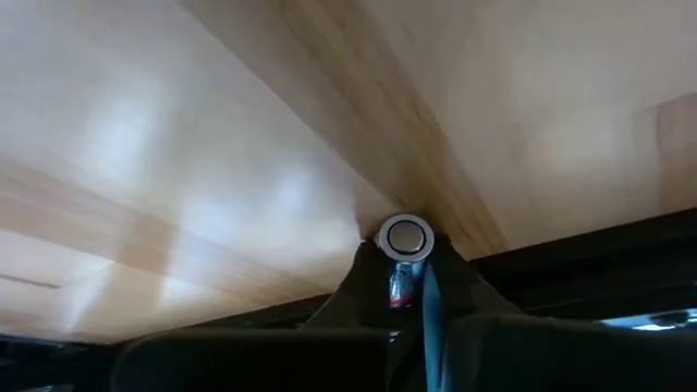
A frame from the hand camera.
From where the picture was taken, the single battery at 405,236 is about 9.2 cm away.
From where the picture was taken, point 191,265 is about 11.0 cm away.
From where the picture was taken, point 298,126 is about 6.2 cm away.
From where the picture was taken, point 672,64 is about 5.4 cm away.
